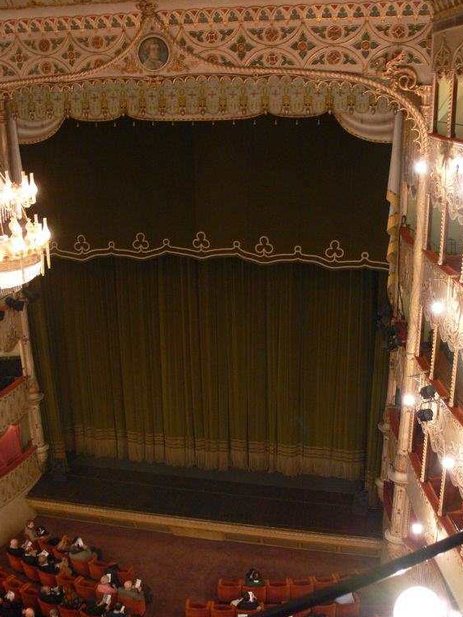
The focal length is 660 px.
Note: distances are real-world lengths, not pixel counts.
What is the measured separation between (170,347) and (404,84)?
6.18m

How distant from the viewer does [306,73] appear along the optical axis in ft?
27.3

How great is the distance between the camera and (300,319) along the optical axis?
37.0ft

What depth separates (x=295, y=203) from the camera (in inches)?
398

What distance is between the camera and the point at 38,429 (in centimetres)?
1206

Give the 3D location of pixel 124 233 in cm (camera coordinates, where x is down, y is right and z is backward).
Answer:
(-123, -174, -1078)

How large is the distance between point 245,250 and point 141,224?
1748 mm

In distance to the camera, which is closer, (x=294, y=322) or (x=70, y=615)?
(x=70, y=615)

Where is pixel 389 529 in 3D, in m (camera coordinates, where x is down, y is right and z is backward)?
(3.12, 2.24, -9.34)

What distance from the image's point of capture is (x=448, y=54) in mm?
7083

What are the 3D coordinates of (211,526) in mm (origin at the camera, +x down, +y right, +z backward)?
(3631, -339, -11008)

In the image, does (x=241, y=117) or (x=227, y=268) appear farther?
(x=227, y=268)

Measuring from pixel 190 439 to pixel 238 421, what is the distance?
1.01 m

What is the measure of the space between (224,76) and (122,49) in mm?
1413

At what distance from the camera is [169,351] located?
12026 mm

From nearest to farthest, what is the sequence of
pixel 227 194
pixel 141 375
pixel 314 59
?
pixel 314 59, pixel 227 194, pixel 141 375

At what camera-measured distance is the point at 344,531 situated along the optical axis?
10593 millimetres

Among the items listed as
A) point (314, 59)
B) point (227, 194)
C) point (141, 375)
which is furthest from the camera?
point (141, 375)

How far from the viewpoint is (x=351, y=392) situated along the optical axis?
37.3ft

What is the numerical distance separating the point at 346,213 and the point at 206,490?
550 cm

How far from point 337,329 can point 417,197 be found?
350 centimetres

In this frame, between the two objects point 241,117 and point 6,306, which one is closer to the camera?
point 241,117

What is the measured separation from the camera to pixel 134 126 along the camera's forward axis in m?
10.5
